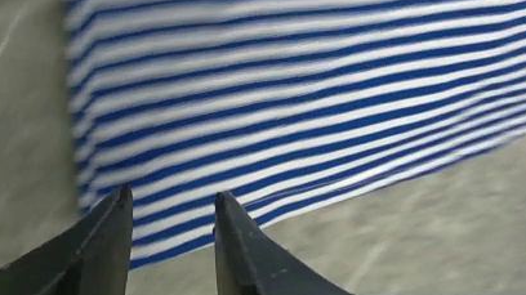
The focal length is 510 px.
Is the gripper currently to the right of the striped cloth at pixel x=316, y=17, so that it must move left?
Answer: No.
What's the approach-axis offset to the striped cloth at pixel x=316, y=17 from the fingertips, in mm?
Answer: 103 mm.
